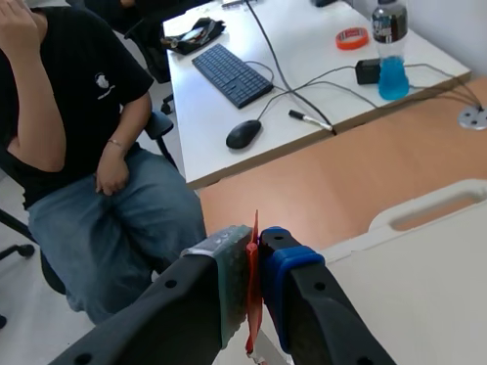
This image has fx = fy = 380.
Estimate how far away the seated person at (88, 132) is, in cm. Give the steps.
Real size ≈ 44.9 cm
Opposite edges: (11, 177), (150, 97)
Size in pixels = √((150 − 11)² + (177 − 97)²) = 160 px
Distance = focal length × real size ÷ size in pixels = 380 × 44.9 ÷ 160 = 106.6 cm
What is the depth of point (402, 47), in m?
0.790
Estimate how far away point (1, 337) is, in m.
1.635
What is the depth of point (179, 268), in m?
0.096
